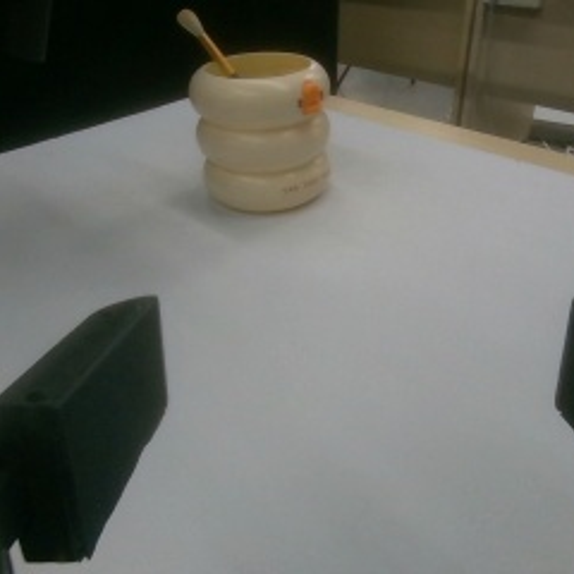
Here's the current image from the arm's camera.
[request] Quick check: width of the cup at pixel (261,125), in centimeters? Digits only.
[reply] 9.7
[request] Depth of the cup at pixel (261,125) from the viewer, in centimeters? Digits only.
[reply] 35.7
